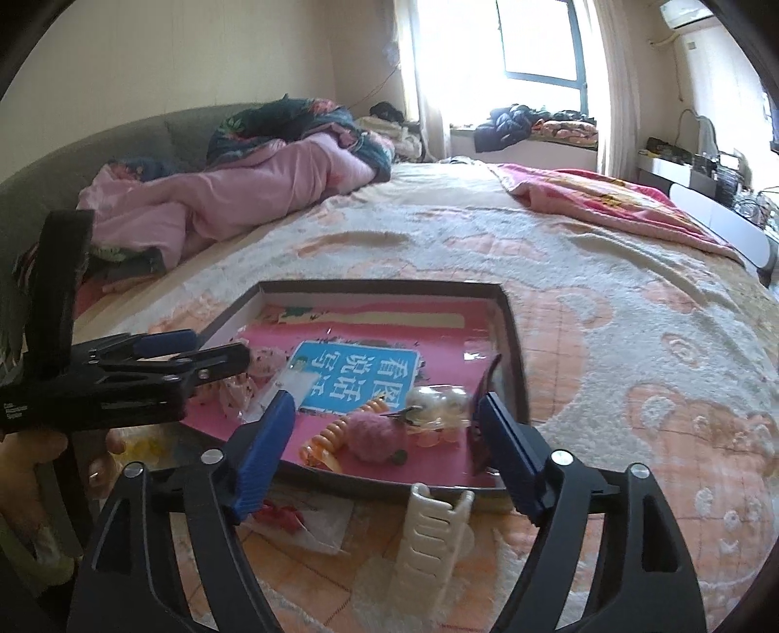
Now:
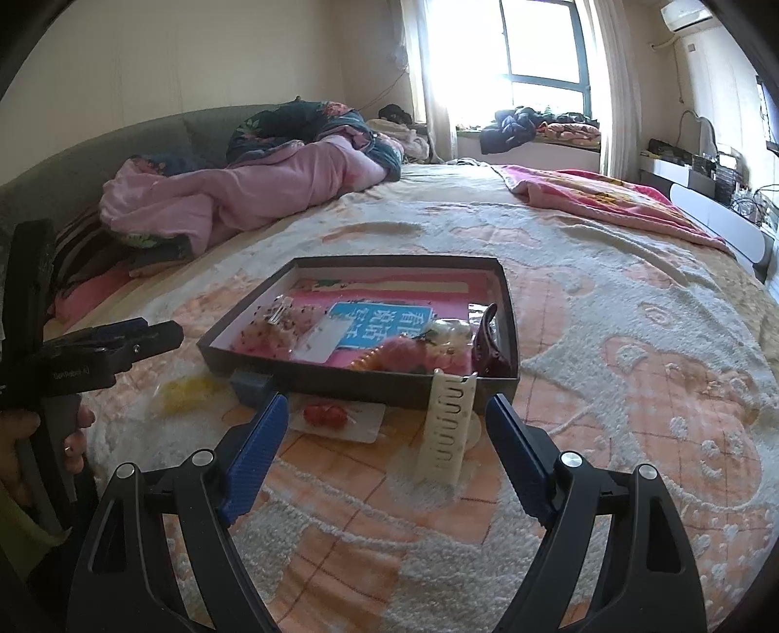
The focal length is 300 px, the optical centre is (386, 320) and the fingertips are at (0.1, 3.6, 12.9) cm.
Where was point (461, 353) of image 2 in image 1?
[453, 429]
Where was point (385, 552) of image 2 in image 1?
out of view
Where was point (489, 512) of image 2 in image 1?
out of view
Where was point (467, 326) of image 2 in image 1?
[462, 393]
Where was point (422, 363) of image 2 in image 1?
[401, 449]
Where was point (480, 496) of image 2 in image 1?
[465, 624]
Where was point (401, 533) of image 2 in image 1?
out of view
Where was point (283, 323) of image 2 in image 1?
[236, 375]
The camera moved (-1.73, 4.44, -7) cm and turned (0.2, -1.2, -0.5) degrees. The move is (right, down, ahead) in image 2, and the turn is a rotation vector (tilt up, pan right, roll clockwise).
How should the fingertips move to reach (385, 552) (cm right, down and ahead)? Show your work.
In image 1: out of view, so can't triangulate
Estimated depth ≈ 13.1 cm
Right of the camera ≈ 0.0 cm
Down from the camera ≈ 13.1 cm
From the fingertips = (right, down, depth) - fingertips = (0.0, 13.1, 13.1) - (0.1, 3.6, 12.9) = (-0.1, 9.5, 0.2) cm
Between the fingers? no
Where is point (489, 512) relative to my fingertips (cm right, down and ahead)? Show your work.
In image 1: out of view, so can't triangulate
Estimated depth ≈ 14.3 cm
Right of the camera ≈ 6.1 cm
Down from the camera ≈ 11.5 cm
From the fingertips = (right, down, depth) - fingertips = (6.1, 11.5, 14.3) - (0.1, 3.6, 12.9) = (6.0, 7.9, 1.4) cm
Between the fingers? no
